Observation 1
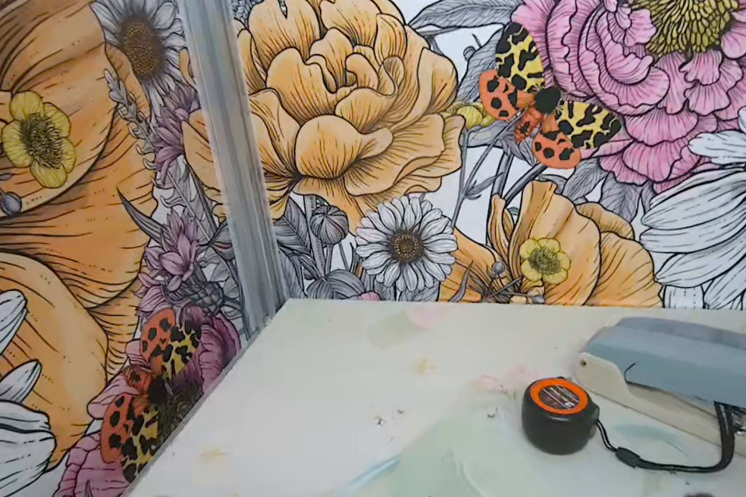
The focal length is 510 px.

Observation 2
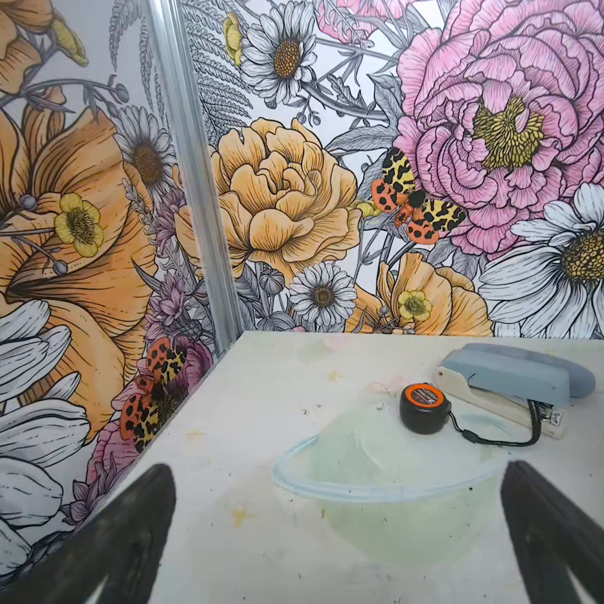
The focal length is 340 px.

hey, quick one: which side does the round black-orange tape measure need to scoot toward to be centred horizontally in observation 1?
Left.

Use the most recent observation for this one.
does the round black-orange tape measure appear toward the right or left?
Right.

